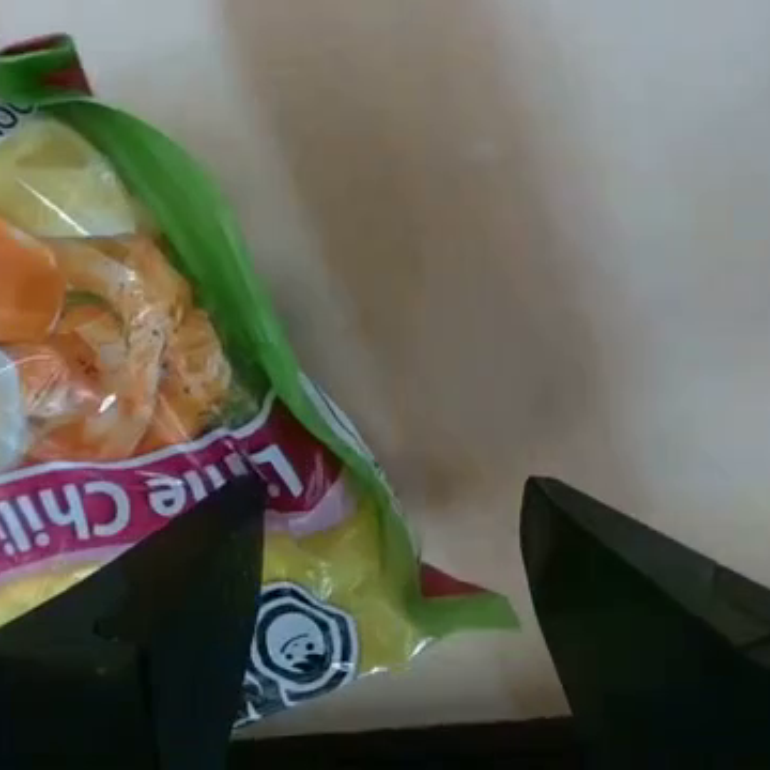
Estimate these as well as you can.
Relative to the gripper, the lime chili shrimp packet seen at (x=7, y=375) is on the left.
